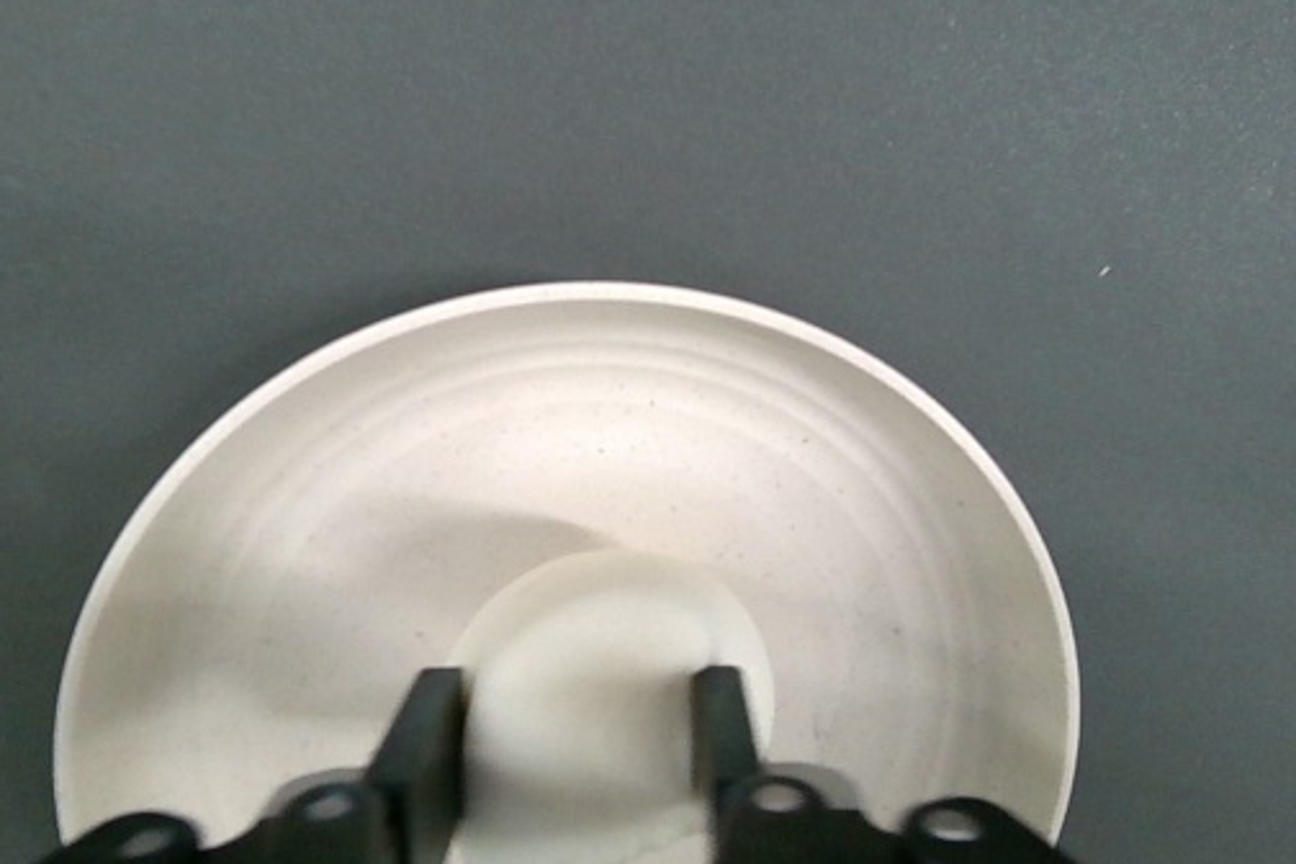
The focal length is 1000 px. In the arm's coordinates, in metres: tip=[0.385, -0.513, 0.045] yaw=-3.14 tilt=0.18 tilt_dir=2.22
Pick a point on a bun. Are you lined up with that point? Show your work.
Bun: at (590, 662)
Going straight down, the gripper lands at: (583, 765)
Gap right in the picture: about 0.001 m
Gap up in the picture: about 0.023 m
Picture right, in the arm's axes = (cos(yaw), sin(yaw)) = (cos(-3.14), sin(-3.14)) = (-1.000, -0.002)
Picture up, in the arm's axes = (-sin(yaw), cos(yaw)) = (0.002, -1.000)
Move = gap right * picture right + gap up * picture up = 0.001 * (-1.000, -0.002) + 0.023 * (0.002, -1.000) = (-0.001, -0.023) m
Target = tip + move = (0.385, -0.513) + (-0.001, -0.023) = (0.384, -0.536) m
Distance to move = sqrt((-0.001)^2 + (-0.023)^2) = 0.023 m
Lined up (within 0.02 m)? 0.023 >= 0.02, so no
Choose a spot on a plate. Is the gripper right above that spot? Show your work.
Plate: at (333, 507)
Going straight down, the gripper lands at: (583, 765)
Gap right in the picture: about -0.045 m
Gap up in the picture: about 0.033 m
Picture right, in the arm's axes = (cos(yaw), sin(yaw)) = (cos(-3.14), sin(-3.14)) = (-1.000, -0.002)
Picture up, in the arm's axes = (-sin(yaw), cos(yaw)) = (0.002, -1.000)
Move = gap right * picture right + gap up * picture up = -0.045 * (-1.000, -0.002) + 0.033 * (0.002, -1.000) = (0.045, -0.033) m
Target = tip + move = (0.385, -0.513) + (0.045, -0.033) = (0.430, -0.546) m
Distance to move = sqrt(0.045^2 + (-0.033)^2) = 0.056 m
Lined up (within 0.02 m)? 0.056 >= 0.02, so no
